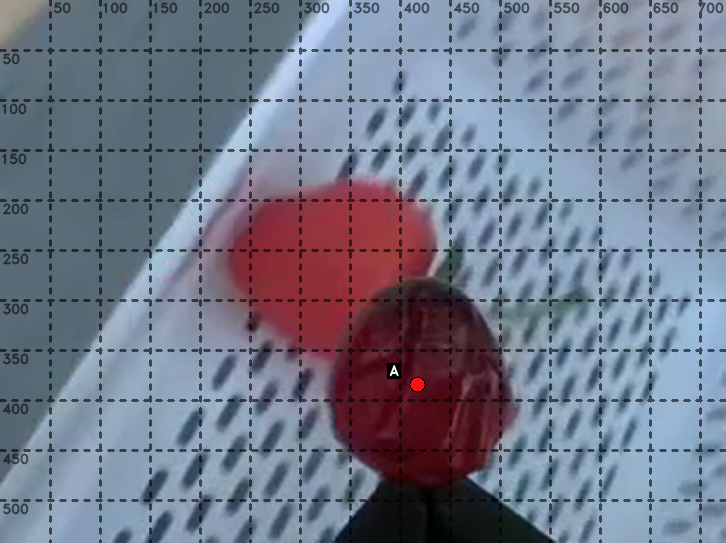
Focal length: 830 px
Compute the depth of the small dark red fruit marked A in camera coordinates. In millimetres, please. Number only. 92
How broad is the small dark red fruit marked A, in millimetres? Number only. 22
